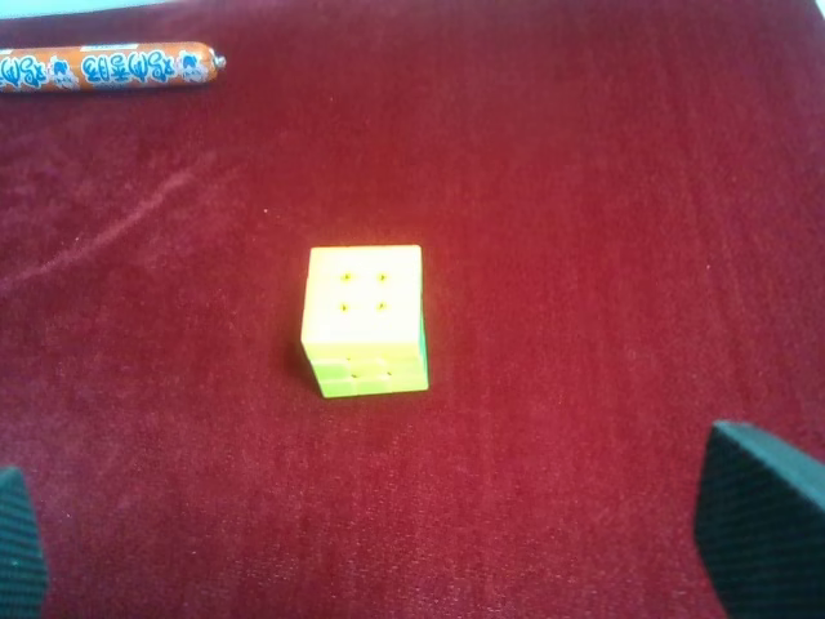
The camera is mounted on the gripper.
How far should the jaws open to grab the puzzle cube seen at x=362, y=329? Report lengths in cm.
5.4 centimetres
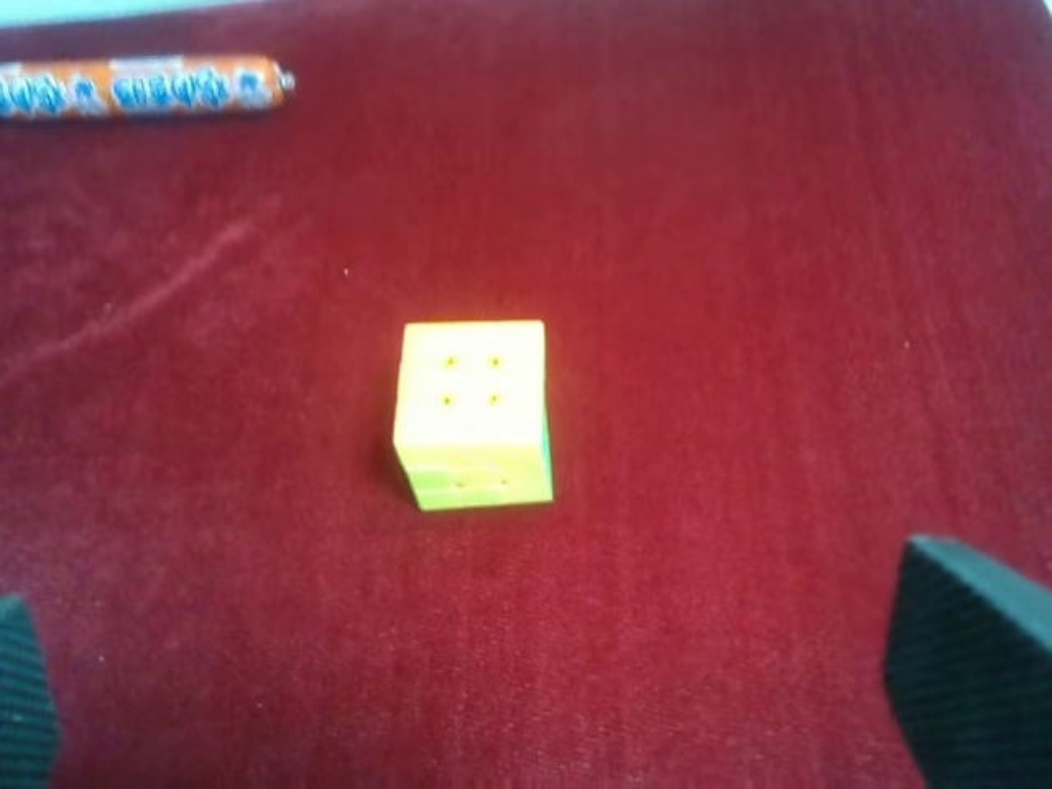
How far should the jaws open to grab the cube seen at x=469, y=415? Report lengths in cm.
5.5 centimetres
